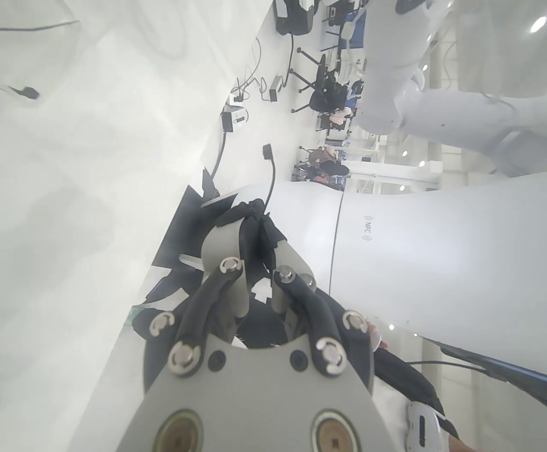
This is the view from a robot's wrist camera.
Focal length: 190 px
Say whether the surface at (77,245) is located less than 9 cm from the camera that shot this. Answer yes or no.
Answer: No.
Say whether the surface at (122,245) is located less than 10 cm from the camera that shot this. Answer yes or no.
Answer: No.
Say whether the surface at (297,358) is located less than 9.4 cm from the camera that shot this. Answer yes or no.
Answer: Yes.
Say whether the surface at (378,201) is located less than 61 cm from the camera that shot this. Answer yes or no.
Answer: Yes.
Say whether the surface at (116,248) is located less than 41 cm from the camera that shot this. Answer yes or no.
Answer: Yes.
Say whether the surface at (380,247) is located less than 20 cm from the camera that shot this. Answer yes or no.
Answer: No.
